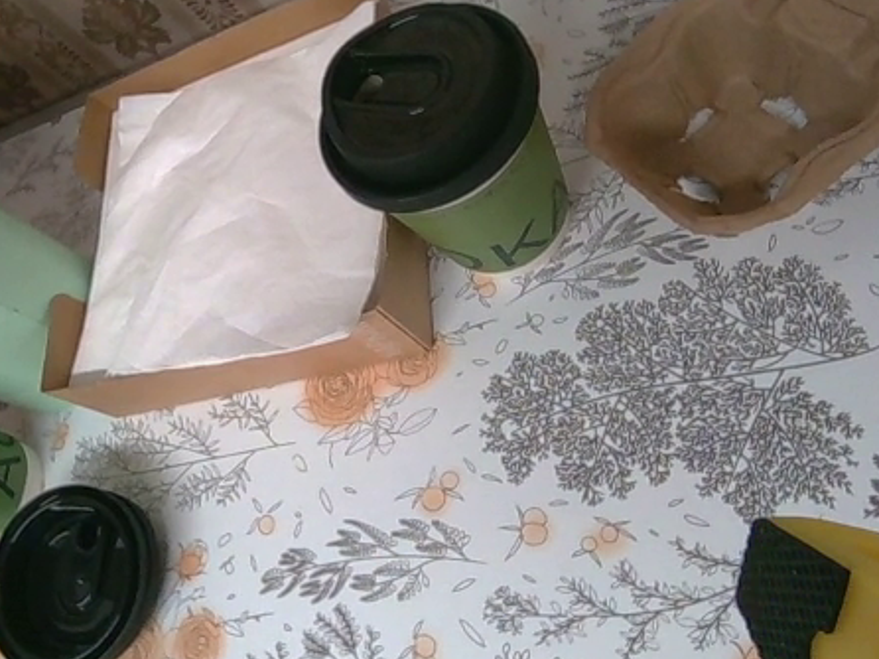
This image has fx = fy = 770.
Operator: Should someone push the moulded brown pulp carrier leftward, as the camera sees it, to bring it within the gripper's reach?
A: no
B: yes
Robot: B
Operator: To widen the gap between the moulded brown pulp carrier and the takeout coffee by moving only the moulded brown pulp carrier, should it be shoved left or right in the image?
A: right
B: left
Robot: A
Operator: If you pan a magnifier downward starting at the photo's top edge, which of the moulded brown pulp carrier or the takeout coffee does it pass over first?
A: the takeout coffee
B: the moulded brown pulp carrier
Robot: B
